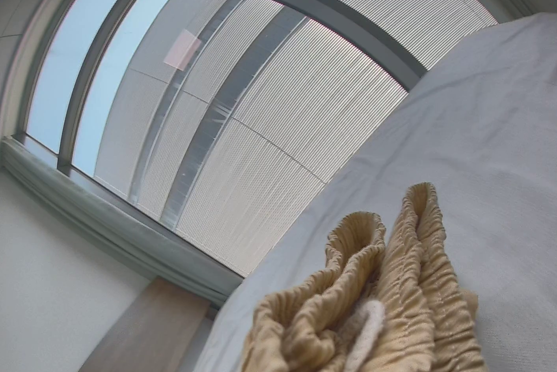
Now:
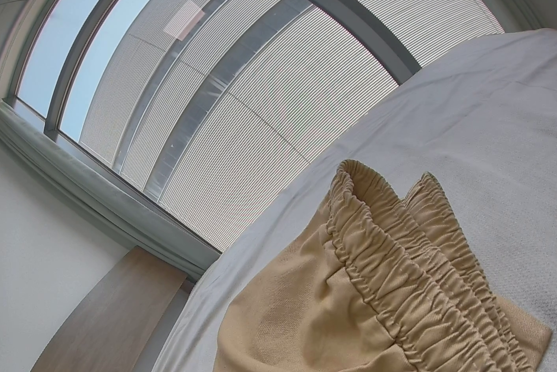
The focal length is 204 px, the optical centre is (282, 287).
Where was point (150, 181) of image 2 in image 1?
[165, 209]
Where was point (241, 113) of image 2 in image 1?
[251, 135]
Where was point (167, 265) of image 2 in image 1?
[189, 293]
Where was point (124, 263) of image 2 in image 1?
[146, 294]
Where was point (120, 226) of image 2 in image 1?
[139, 258]
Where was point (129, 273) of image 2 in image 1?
[152, 304]
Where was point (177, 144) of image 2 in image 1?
[189, 172]
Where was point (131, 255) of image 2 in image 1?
[152, 286]
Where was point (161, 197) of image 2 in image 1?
[177, 225]
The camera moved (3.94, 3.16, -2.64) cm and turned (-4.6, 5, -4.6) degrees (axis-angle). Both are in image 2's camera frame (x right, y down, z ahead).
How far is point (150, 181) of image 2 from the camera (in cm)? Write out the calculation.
Same point in image 1: (165, 209)
Lens distortion: too large to triangulate
Estimated depth ≈ 97.5 cm
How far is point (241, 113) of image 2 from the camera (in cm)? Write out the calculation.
Same point in image 1: (251, 135)
Lens distortion: too large to triangulate
Estimated depth ≈ 75.1 cm
